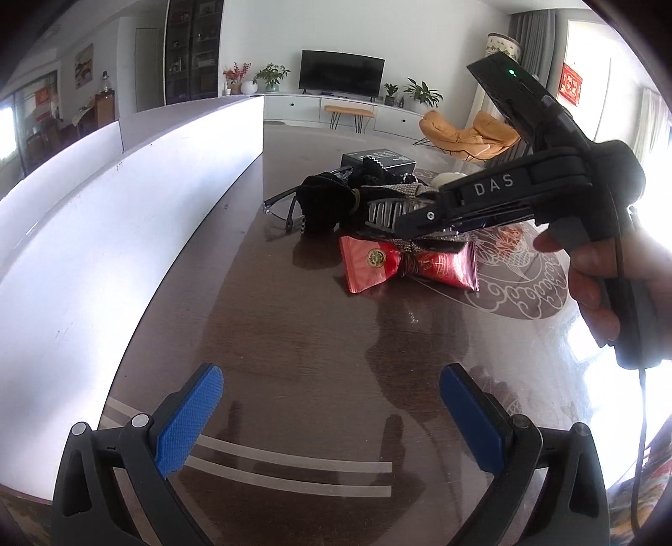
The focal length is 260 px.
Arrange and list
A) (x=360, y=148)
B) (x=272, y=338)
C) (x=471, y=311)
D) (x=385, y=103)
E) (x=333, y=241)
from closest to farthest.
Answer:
(x=272, y=338) < (x=471, y=311) < (x=333, y=241) < (x=360, y=148) < (x=385, y=103)

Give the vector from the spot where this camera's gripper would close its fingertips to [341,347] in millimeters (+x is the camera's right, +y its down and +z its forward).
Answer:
(7, -1, 23)

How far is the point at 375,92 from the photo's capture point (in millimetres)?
2140

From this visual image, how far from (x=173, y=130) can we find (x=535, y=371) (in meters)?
0.338

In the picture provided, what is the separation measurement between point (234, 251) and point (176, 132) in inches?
4.37

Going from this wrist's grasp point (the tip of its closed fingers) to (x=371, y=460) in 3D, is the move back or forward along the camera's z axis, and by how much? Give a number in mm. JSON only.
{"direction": "back", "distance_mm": 22}

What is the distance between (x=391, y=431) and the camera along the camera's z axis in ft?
0.395

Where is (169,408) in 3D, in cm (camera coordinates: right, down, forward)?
(-5.6, 4.1, 7.0)

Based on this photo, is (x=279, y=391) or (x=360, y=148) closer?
(x=279, y=391)

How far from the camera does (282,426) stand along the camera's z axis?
117mm

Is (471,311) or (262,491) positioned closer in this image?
(262,491)

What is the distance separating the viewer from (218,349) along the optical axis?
140 mm

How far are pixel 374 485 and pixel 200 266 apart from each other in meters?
0.189

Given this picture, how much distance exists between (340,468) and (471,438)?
67 millimetres

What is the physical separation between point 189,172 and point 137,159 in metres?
0.072

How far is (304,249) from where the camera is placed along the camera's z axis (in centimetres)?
21.0

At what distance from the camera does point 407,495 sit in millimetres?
96

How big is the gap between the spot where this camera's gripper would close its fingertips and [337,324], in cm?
3.6

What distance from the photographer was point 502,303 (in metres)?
0.199

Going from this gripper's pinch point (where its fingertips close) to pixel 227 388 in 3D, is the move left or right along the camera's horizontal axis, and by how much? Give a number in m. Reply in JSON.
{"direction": "left", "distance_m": 0.055}

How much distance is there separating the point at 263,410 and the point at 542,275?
13.34 inches

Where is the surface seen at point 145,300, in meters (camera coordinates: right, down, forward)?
(-0.130, 0.006, 0.148)

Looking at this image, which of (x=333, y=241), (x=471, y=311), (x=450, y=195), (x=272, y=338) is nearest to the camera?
(x=450, y=195)

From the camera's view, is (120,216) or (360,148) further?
(360,148)

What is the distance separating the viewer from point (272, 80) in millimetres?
2073

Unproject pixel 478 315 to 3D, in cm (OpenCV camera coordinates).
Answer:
(12.1, 2.0, 18.4)

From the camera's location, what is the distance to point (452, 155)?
162.4 cm
